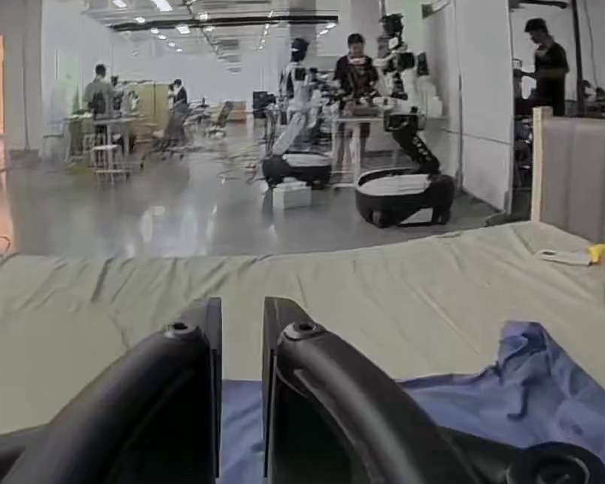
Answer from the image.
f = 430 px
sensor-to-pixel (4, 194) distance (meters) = 3.94
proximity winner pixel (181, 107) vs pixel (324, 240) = pixel (324, 240)
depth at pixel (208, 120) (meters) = 6.62
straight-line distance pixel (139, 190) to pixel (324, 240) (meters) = 2.53
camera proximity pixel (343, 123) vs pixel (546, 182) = pixel (546, 182)
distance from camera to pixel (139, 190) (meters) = 4.46
